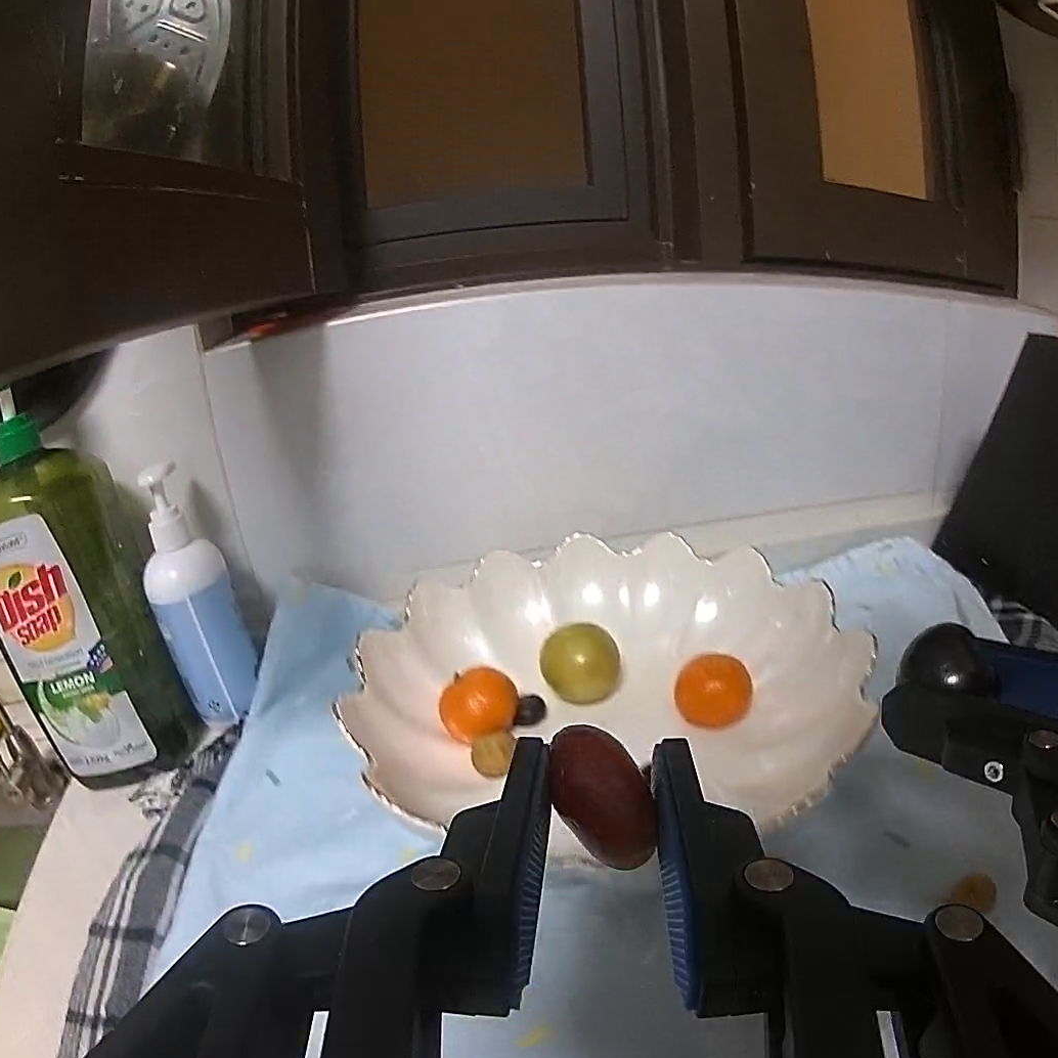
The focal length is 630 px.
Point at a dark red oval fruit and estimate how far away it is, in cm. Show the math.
Pixel: (602, 799)
Endpoints: (567, 825), (639, 767)
Span in pixels = √((639 − 567)² + (825 − 767)²) = 92 px
Actual span ≈ 1.8 cm
Depth = focal length × actual span ÷ span in pixels = 630 × 1.8 ÷ 92 = 12.3 cm
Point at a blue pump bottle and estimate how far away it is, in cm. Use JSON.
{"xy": [194, 606], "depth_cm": 33.6}
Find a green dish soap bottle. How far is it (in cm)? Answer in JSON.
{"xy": [61, 606], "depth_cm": 26.9}
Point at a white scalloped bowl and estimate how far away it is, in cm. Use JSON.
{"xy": [801, 638], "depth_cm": 36.7}
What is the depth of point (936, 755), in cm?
13.4
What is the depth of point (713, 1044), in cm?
19.9
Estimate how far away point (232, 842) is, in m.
0.288
